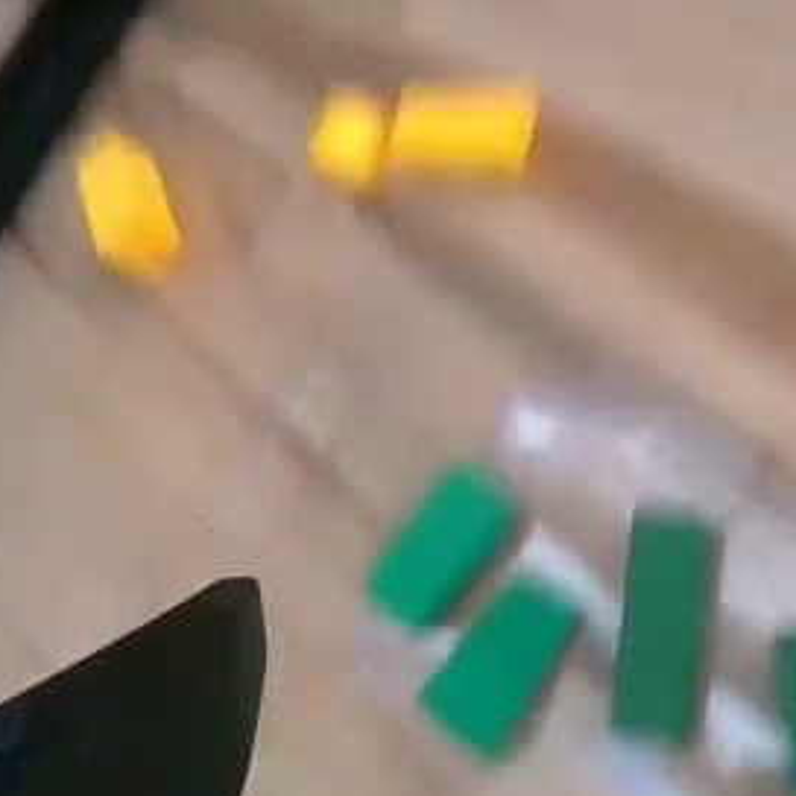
Operator: How far should the jaws open to grab the green block at (484, 689)? (Unit: cm) Format: JSON
Robot: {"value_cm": 3.4}
Operator: Which object, the green block at (484, 689) or the small yellow block at (118, 177), has more distance to the camera? Format: JSON
Robot: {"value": "small yellow block"}
Operator: From end to end, how long is the green block at (484, 689)? (Unit: cm) Format: JSON
Robot: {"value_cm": 6.2}
Operator: Length of the small yellow block at (118, 177) (longest side)? (Unit: cm) Format: JSON
Robot: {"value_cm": 8.3}
Operator: Edge to edge, how wide is the small yellow block at (118, 177)? (Unit: cm) Format: JSON
Robot: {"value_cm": 4.1}
